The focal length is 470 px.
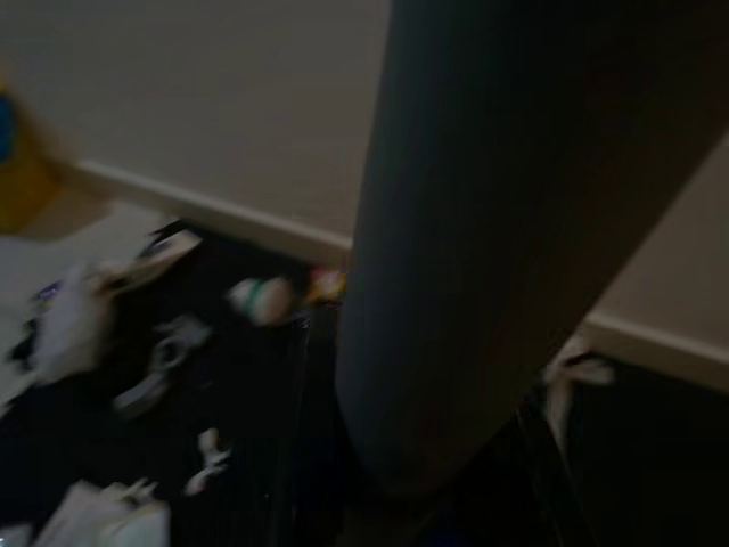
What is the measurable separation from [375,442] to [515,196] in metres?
0.038

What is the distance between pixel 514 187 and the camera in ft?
0.138

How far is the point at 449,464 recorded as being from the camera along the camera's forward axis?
0.066 m

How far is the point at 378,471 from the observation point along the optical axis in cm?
6.6

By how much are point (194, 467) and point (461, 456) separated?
0.660 metres

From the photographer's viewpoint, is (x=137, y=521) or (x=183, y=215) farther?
(x=183, y=215)

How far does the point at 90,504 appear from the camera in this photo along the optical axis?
1.970 feet

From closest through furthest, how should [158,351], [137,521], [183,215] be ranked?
[137,521]
[158,351]
[183,215]

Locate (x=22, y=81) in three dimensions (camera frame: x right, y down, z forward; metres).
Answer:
(-0.578, -0.323, 0.761)

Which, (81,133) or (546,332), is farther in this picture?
(81,133)

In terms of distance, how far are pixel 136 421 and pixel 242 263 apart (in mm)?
298

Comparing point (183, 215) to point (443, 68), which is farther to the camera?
point (183, 215)

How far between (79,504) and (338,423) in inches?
28.07

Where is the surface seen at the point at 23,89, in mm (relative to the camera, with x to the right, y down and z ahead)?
(-586, -315, 775)

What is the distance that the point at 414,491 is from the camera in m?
0.069

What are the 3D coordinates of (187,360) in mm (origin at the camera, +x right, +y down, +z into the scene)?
(-282, 133, 717)

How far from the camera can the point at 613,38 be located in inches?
1.39

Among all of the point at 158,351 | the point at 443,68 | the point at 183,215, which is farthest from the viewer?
the point at 183,215

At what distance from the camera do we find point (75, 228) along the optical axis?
0.883 meters

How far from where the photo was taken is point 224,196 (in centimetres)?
79.2

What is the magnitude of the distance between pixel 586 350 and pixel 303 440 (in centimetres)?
71.4

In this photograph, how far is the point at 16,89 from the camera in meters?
0.783

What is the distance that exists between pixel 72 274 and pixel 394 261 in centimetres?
77.1
